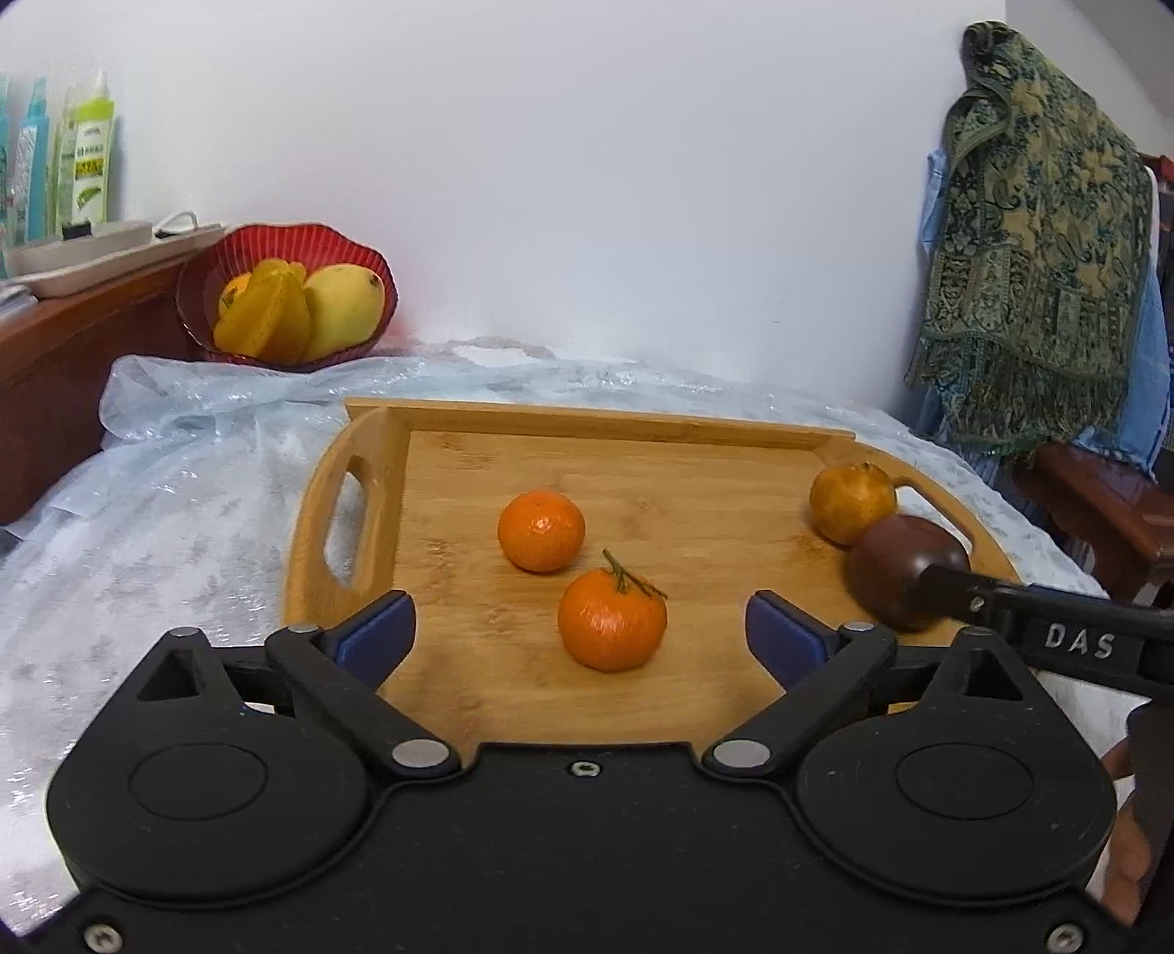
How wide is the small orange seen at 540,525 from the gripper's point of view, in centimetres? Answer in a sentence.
The estimated width of the small orange seen at 540,525 is 3.7 centimetres.
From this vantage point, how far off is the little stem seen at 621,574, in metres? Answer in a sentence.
The little stem seen at 621,574 lies at roughly 0.198 metres from the camera.
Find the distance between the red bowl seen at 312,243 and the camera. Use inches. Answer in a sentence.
From the viewpoint of this photo, the red bowl seen at 312,243 is 19.6 inches away.
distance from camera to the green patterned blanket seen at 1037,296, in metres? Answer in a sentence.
In camera coordinates, the green patterned blanket seen at 1037,296 has a depth of 0.574 metres.
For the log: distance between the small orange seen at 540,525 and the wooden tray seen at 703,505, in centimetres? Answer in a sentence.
The direct distance between the small orange seen at 540,525 and the wooden tray seen at 703,505 works out to 12.1 centimetres.
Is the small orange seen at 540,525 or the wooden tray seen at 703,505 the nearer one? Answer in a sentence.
Of the small orange seen at 540,525 and the wooden tray seen at 703,505, the one in front from the camera's view is the small orange.
